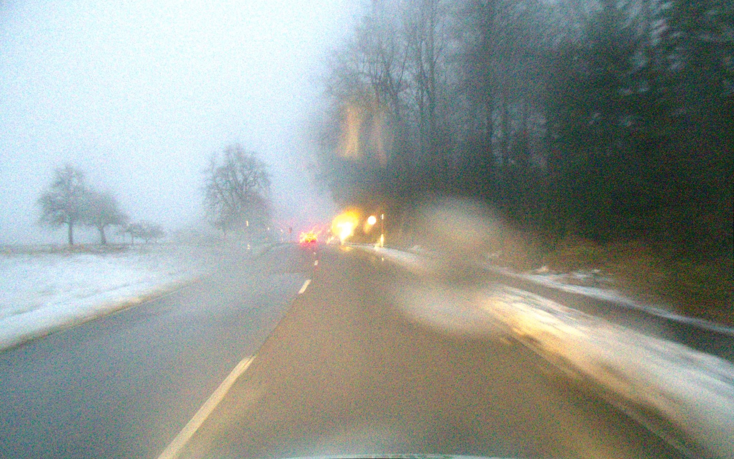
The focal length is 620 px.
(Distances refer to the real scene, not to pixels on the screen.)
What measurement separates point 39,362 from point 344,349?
3.86m

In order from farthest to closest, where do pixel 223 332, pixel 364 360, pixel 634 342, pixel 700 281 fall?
pixel 700 281 → pixel 223 332 → pixel 634 342 → pixel 364 360

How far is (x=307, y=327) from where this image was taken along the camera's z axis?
1010cm

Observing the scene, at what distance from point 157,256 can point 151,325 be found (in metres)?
27.6

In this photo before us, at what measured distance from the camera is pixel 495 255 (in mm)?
30650

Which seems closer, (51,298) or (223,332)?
(223,332)

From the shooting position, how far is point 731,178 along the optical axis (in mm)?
13839

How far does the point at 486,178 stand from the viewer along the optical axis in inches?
1648

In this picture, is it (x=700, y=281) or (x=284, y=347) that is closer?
(x=284, y=347)

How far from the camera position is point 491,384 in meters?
6.16

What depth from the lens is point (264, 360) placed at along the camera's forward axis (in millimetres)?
7315

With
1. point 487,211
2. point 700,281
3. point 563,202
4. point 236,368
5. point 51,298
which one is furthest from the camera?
point 487,211

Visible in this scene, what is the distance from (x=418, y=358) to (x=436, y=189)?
126ft

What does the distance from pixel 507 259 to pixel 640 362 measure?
19960 millimetres

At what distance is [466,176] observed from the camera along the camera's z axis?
48.7 m

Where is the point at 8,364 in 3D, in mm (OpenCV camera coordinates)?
(-4559, 1656, 7728)

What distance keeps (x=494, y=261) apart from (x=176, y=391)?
21.8 meters

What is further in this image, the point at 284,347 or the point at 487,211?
the point at 487,211

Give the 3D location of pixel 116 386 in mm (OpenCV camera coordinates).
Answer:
(-2598, 1559, 6262)

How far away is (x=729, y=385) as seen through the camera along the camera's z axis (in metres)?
5.61

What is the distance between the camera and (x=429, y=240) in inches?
1715

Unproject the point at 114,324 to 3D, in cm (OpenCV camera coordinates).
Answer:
(-454, 164, 1085)

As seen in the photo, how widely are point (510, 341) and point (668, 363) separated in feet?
7.72
